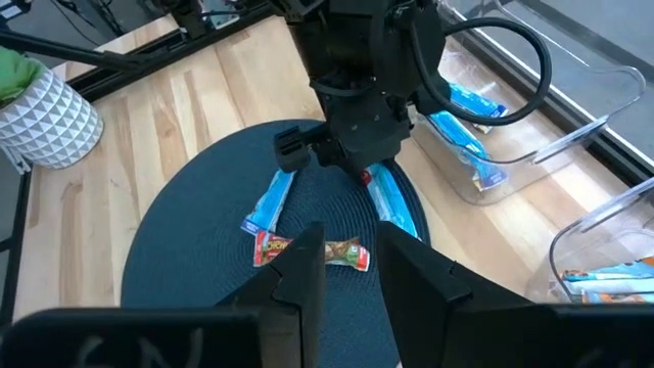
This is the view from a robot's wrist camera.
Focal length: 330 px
Which sits further from the lens, the point at (178,18) or the point at (521,105)?
[A] the point at (521,105)
[B] the point at (178,18)
Answer:
[B] the point at (178,18)
Which sits further from the lens, the point at (406,233) or the point at (20,67)?
[A] the point at (406,233)
[B] the point at (20,67)
Answer:
[B] the point at (20,67)
Which sits further from the lens, the point at (232,207) or the point at (592,36)?
[A] the point at (232,207)
[B] the point at (592,36)
Answer:
[B] the point at (592,36)
Camera-to-point at (198,234) range?
[A] 888 millimetres
[B] 427 millimetres
[C] 296 millimetres
[D] 616 millimetres
Answer:
[B] 427 millimetres
Quick check: how far is the point at (198,234) from the point at (592,36)?
[A] 3291 millimetres
[B] 1921 millimetres
Answer:
[B] 1921 millimetres
